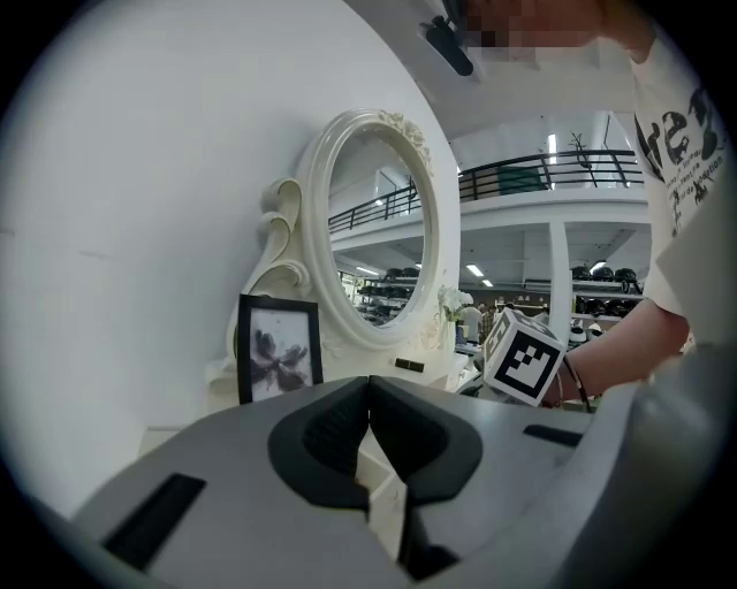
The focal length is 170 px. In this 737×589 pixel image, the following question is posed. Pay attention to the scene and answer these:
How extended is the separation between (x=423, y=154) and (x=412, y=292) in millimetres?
502

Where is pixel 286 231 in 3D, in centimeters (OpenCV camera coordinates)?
(-12.3, -9.3, 24.0)

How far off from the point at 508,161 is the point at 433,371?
395.5 centimetres

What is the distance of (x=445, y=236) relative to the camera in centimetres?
68.2

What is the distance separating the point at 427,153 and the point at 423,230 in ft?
0.961

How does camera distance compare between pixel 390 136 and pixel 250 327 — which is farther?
pixel 390 136

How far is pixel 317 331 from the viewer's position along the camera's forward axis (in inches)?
10.06

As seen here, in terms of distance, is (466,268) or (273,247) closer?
(273,247)

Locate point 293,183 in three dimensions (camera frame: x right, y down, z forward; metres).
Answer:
(-0.114, -0.167, 0.226)

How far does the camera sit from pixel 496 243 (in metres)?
3.064

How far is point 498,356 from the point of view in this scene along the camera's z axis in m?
0.146

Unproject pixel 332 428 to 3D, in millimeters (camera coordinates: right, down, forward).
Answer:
(-17, 64, 69)

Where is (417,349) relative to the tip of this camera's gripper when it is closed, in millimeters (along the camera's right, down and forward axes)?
(162, 140, 463)

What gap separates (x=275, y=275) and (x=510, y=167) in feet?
13.436

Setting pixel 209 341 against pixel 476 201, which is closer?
pixel 209 341

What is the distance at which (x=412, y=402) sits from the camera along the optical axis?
2.88 inches

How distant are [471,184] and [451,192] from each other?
2.833 m

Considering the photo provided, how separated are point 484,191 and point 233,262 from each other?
3726 mm

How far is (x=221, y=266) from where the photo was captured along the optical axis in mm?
218

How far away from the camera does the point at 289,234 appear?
243mm

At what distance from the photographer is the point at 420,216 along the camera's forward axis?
624 millimetres

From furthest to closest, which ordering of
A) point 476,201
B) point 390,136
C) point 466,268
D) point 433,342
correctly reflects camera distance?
1. point 466,268
2. point 476,201
3. point 433,342
4. point 390,136

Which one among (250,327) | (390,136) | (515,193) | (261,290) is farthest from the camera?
(515,193)

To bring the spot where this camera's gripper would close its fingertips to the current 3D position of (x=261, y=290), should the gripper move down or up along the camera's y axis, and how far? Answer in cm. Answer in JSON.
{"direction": "up", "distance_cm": 5.7}

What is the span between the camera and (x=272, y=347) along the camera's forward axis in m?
0.204

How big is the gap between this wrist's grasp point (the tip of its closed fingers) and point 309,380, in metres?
0.160

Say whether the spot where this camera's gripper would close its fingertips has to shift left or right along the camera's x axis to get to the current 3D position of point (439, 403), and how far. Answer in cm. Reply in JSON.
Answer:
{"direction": "right", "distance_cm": 2.5}
